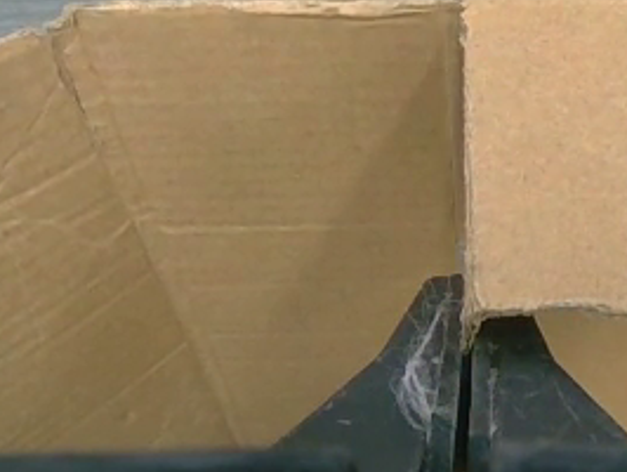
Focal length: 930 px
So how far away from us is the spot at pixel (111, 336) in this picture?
About 197 millimetres.
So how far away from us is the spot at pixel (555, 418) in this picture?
About 89 millimetres.
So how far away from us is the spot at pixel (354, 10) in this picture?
About 153 millimetres.
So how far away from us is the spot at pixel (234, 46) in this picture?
About 161 millimetres.
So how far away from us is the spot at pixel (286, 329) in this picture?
About 208 millimetres.
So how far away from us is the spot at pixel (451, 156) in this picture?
About 166 millimetres.
